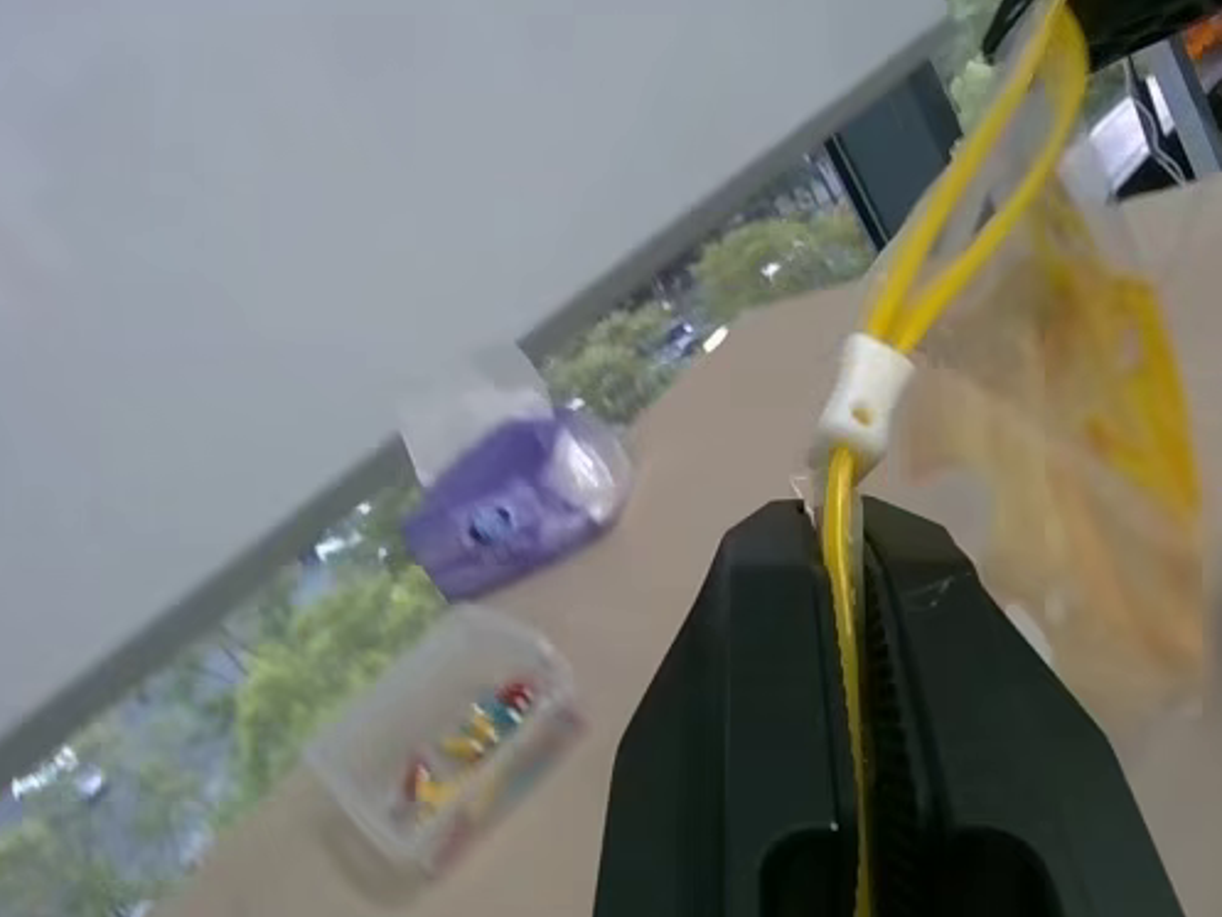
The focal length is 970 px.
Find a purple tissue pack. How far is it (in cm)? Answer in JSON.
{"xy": [542, 485], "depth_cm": 57.0}
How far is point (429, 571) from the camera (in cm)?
57.9
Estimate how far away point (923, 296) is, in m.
0.100
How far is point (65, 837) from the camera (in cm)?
59.2
